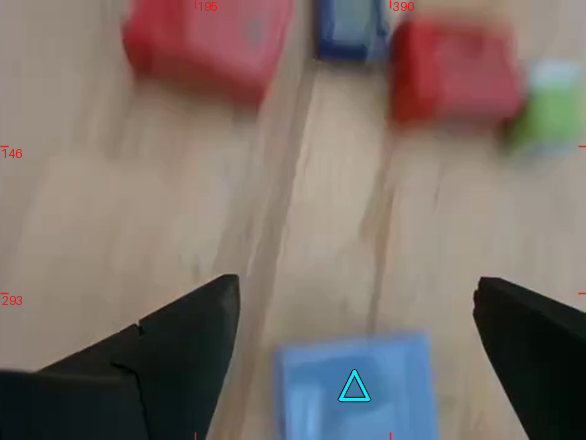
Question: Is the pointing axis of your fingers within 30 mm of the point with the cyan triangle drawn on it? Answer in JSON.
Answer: {"result": false}

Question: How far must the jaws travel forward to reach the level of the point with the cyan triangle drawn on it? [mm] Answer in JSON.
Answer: {"result_mm": 11}

